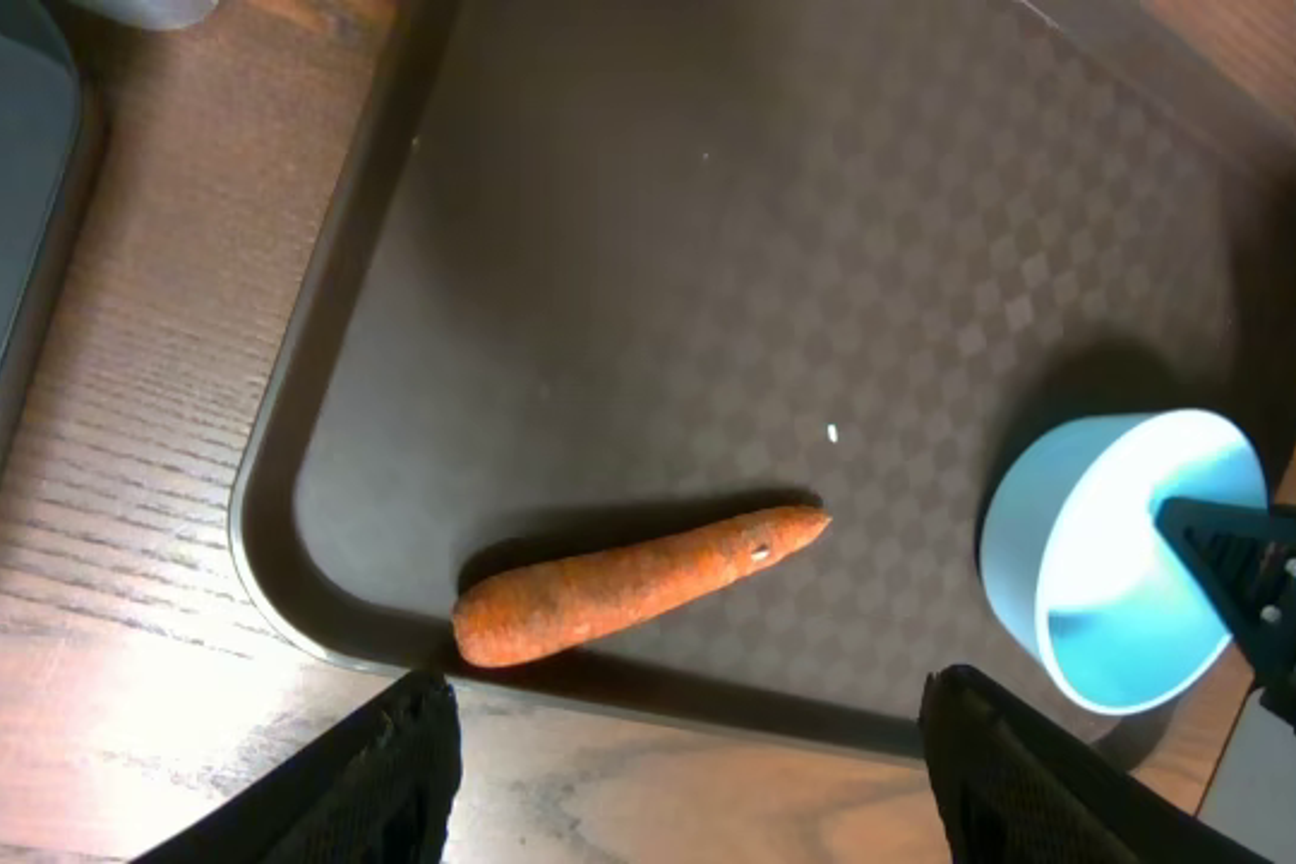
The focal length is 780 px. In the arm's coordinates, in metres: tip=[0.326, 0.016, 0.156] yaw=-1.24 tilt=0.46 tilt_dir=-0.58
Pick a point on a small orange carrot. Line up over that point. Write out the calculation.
Small orange carrot: at (543, 608)
Where the gripper would land: (494, 452)
Offset right in the image ≈ 0.010 m
Offset up in the image ≈ -0.042 m
Image right, in the arm's axes = (cos(yaw), sin(yaw)) = (cos(-1.24), sin(-1.24)) = (0.325, -0.946)
Image up, in the arm's axes = (-sin(yaw), cos(yaw)) = (0.946, 0.325)
Move = offset right × image right + offset up × image up = 0.010 × (0.325, -0.946) + (-0.042) × (0.946, 0.325) = (-0.036, -0.023) m
Target = tip + move = (0.326, 0.016) + (-0.036, -0.023) = (0.290, -0.007) m
Length of the move = √((-0.036)² + (-0.023)²) = 0.043 m
Lined up to begin with (within 0.02 m)? 0.043 ≥ 0.02, so no
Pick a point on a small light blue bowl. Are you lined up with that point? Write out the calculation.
Small light blue bowl: at (1098, 601)
Where the gripper would land: (494, 452)
Offset right in the image ≈ 0.256 m
Offset up in the image ≈ -0.082 m
Image right, in the arm's axes = (cos(yaw), sin(yaw)) = (cos(-1.24), sin(-1.24)) = (0.325, -0.946)
Image up, in the arm's axes = (-sin(yaw), cos(yaw)) = (0.946, 0.325)
Move = offset right × image right + offset up × image up = 0.256 × (0.325, -0.946) + (-0.082) × (0.946, 0.325) = (0.006, -0.269) m
Target = tip + move = (0.326, 0.016) + (0.006, -0.269) = (0.332, -0.253) m
Length of the move = √(0.006² + (-0.269)²) = 0.269 m
Lined up (within 0.02 m)? 0.269 ≥ 0.02, so no
